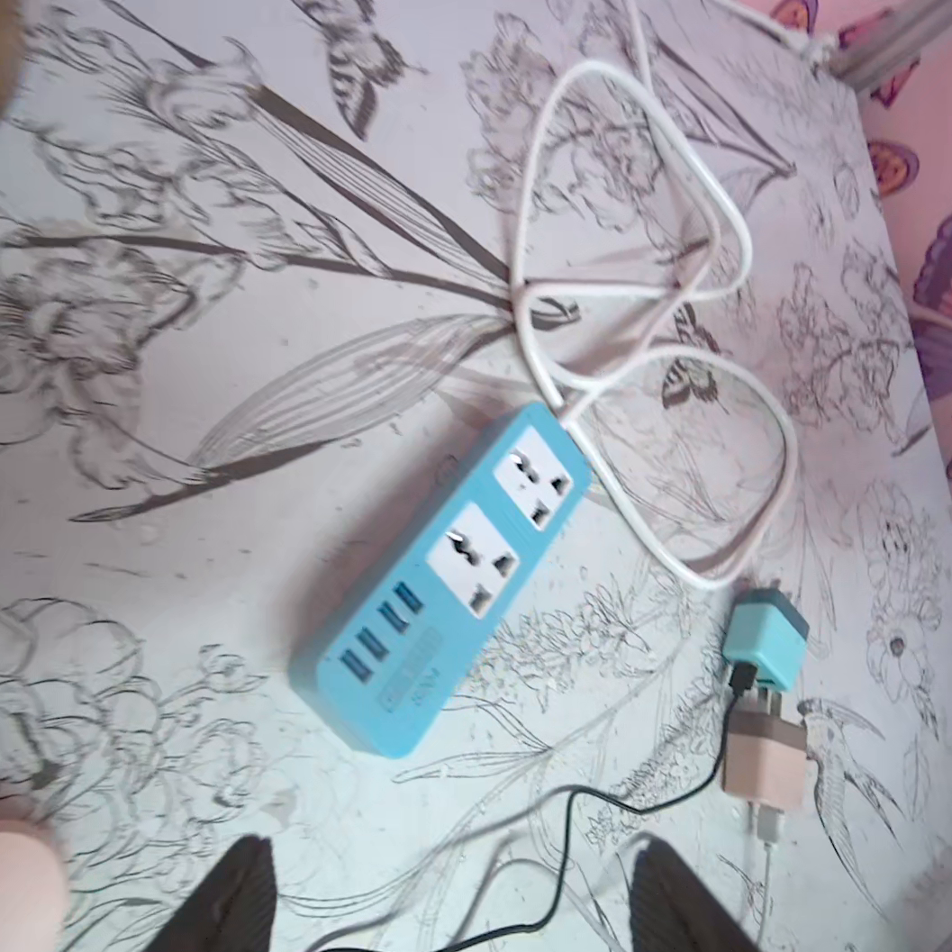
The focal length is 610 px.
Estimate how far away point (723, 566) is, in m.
0.377
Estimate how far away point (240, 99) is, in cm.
26.3
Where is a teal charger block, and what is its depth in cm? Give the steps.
Position in the image: (766, 628)
Endpoints: (729, 624), (806, 650)
Size in pixels = √((806 − 729)² + (650 − 624)²) = 81 px
Actual size ≈ 4.8 cm
Distance from the camera = focal length × actual size ÷ size in pixels = 610 × 4.8 ÷ 81 = 36.1 cm
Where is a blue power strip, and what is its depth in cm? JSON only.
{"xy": [387, 658], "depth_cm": 22.1}
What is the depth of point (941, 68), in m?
0.594
